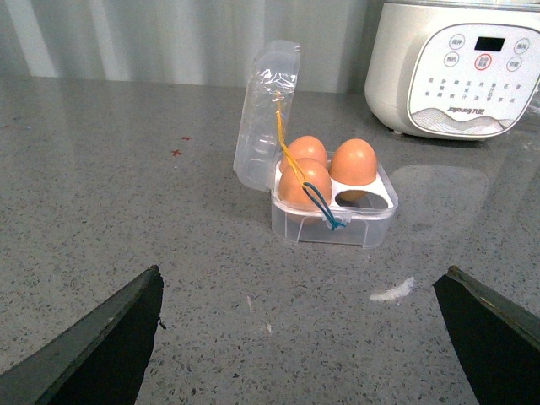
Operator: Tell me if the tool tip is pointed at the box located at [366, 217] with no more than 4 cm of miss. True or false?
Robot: false
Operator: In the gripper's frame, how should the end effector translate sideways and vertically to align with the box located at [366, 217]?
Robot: right 6.4 cm / down 6.3 cm
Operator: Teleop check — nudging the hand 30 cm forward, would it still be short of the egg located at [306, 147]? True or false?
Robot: false
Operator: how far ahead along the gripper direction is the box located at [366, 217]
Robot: roughly 13.7 cm
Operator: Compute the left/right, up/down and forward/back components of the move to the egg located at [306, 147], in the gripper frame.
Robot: right 2.3 cm / down 3.0 cm / forward 19.8 cm
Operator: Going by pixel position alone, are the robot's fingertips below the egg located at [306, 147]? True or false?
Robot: true
